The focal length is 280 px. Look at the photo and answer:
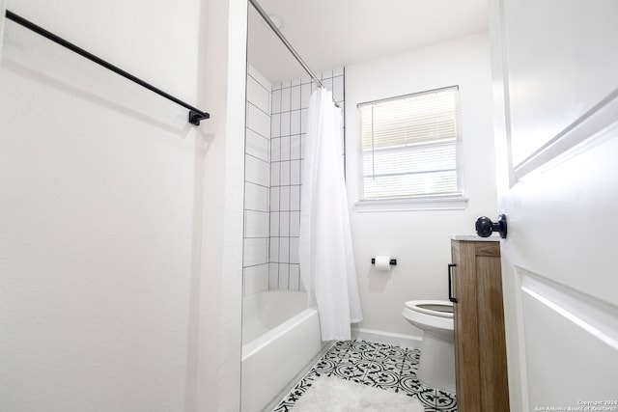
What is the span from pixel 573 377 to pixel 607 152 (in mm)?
278

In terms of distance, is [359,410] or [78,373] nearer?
[78,373]

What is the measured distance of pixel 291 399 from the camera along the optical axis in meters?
1.44

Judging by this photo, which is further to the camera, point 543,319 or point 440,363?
point 440,363

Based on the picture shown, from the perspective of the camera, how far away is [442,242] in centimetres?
211

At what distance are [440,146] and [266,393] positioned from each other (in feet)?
6.76

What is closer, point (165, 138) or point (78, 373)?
point (78, 373)

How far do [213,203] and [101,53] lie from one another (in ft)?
1.80

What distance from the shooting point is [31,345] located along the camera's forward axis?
2.07 feet

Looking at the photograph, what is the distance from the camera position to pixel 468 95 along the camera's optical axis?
2.12m

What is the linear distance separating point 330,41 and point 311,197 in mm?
1256

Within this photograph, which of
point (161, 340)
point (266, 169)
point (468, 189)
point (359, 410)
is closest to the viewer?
point (161, 340)

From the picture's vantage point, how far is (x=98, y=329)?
750 millimetres

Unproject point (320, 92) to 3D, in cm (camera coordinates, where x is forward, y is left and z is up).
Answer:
(216, -9, 89)

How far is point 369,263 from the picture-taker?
2309 mm

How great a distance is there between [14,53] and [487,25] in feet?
8.52

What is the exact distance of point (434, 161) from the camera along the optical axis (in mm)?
2209

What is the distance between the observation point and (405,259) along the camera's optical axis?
220 centimetres

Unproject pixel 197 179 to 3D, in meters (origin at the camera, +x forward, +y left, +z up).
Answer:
(1.07, 0.43, 0.10)

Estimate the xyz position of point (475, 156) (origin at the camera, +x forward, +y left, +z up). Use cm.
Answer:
(207, -125, 37)

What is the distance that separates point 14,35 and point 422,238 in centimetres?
228

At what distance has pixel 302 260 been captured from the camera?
6.61 ft

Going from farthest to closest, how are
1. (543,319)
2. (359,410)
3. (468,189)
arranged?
(468,189)
(359,410)
(543,319)
